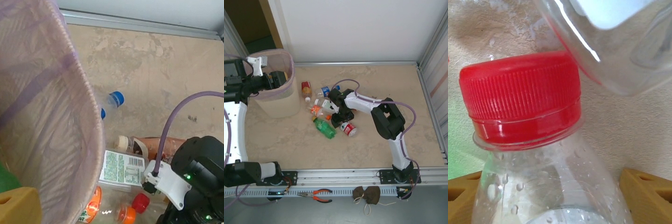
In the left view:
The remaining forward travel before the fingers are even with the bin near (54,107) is 11 cm.
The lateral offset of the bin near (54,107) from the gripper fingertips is 6 cm to the left.
